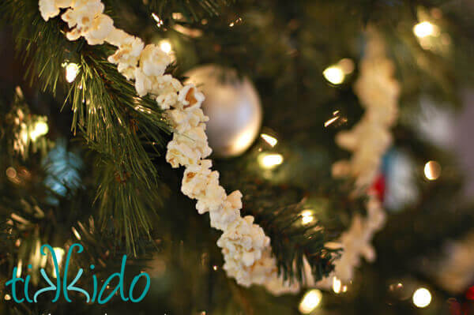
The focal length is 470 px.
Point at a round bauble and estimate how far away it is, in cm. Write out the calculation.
Pixel: (227, 109)
Edges: (212, 65), (242, 151)
Size in pixels = √((242 - 212)² + (151 - 65)²) = 91 px
Real size ≈ 6.3 cm
Distance from the camera = focal length · real size / size in pixels = 470 · 6.3 / 91 = 32.5 cm
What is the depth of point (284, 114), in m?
0.394
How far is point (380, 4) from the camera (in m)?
0.361
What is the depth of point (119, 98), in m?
0.238
